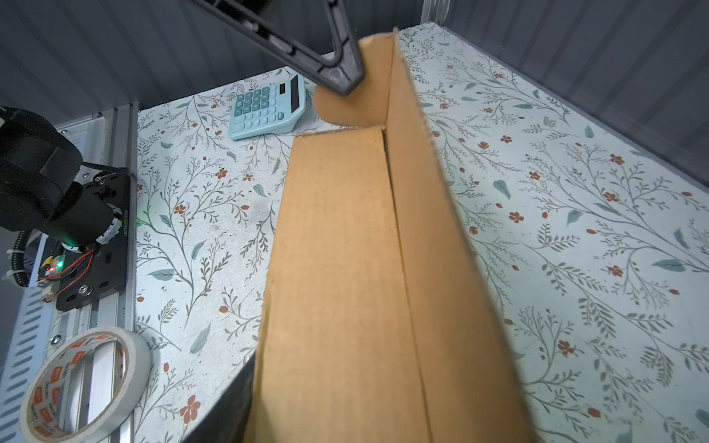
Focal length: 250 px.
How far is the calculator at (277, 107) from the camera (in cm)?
44.6
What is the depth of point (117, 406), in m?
0.221
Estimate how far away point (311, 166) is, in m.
0.116
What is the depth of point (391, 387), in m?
0.061
